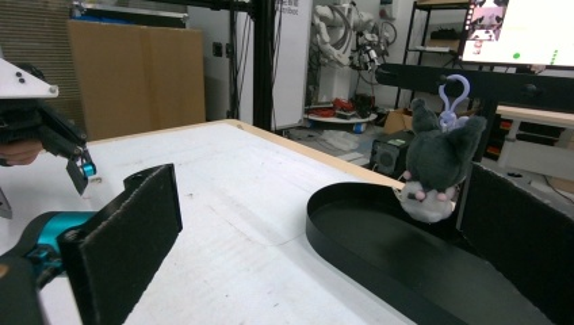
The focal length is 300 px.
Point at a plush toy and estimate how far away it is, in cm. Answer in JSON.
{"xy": [443, 148], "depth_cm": 28.6}
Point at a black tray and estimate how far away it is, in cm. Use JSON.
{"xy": [435, 280], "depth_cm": 28.7}
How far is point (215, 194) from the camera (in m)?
0.42
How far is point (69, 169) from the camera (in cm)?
33.9
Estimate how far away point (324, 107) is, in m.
3.09
